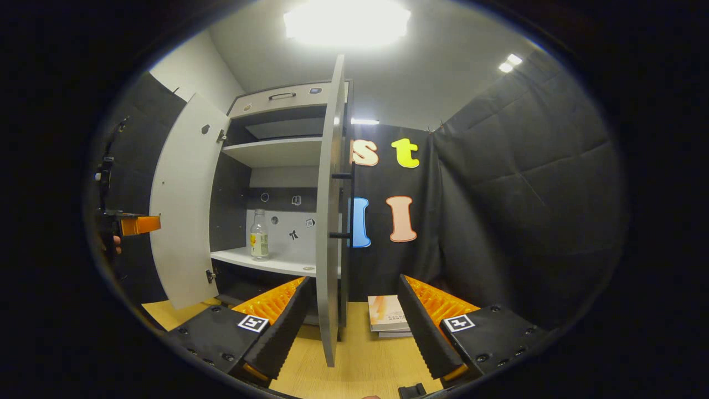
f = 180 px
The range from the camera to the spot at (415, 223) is 105 cm.
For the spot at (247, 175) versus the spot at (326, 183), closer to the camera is the spot at (326, 183).
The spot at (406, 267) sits 98 cm from the camera.
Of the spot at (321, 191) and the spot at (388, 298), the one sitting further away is the spot at (388, 298).
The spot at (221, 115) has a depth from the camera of 45 cm.
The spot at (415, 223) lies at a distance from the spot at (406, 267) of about 32 cm.
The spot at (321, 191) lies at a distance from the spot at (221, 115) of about 64 cm.
